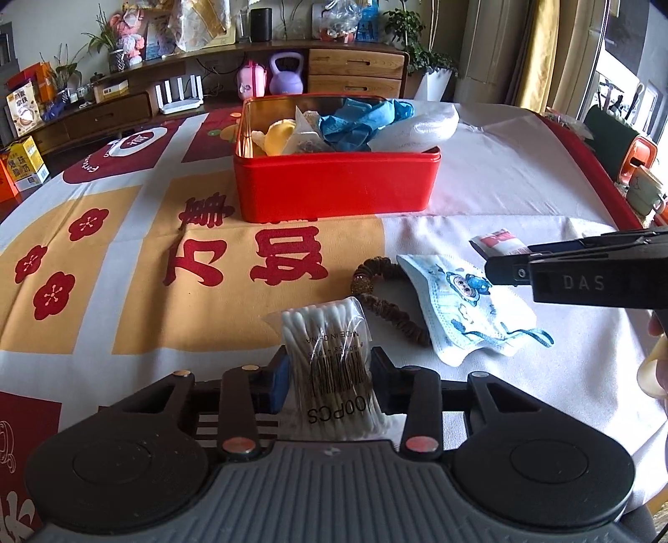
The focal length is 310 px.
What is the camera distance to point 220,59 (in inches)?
54.92

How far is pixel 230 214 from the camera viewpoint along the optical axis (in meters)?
0.269

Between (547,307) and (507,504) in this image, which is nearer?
(507,504)

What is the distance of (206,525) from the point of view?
3.7cm

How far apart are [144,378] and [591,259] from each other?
0.793ft

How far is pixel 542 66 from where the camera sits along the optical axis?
104.0 centimetres

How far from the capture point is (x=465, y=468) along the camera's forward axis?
0.049 metres

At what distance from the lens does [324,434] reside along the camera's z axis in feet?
0.402

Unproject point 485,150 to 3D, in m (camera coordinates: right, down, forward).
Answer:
(0.240, -0.198, 0.412)

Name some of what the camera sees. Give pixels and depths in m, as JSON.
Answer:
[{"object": "white pouch", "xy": [422, 128], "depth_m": 0.222}, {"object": "cotton swab pack", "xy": [330, 355], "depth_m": 0.135}]

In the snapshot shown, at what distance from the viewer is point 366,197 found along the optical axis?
10.26 inches

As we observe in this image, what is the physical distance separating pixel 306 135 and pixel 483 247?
0.558ft

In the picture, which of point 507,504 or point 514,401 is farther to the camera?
point 514,401

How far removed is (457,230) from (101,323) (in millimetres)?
305

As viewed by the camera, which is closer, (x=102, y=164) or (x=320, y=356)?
(x=320, y=356)

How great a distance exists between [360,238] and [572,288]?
171 mm

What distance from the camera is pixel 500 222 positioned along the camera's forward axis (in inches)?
10.85

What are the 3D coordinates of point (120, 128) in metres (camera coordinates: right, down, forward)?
(-1.133, -0.810, 1.267)
